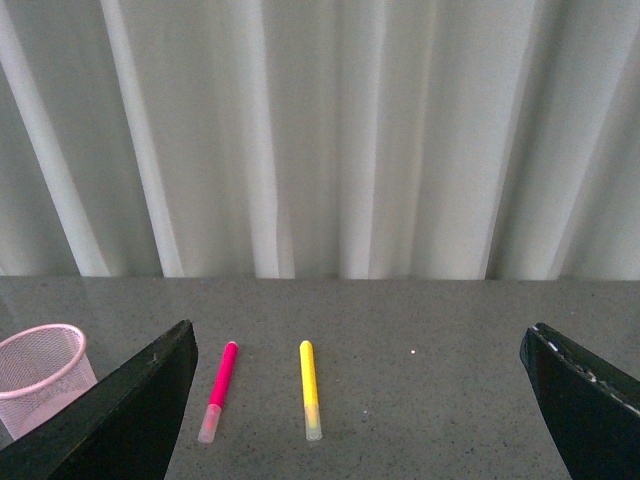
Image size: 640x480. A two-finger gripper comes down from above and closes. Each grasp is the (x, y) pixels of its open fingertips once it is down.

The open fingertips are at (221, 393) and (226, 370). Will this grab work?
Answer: No

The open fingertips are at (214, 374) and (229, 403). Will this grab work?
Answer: No

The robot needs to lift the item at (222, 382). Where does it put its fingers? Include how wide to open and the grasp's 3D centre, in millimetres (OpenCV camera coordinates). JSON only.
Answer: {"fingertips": [[209, 381], [238, 381]], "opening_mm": 34, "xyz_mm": [-112, 158, 460]}

